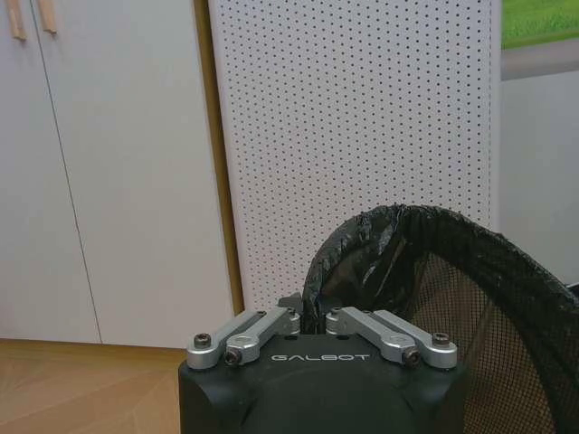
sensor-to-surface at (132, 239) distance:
87.8 cm
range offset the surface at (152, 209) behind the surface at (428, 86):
18.5 cm
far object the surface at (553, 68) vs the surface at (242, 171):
The surface at (553, 68)
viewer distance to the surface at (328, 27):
68.5 cm
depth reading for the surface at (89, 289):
94.1 cm
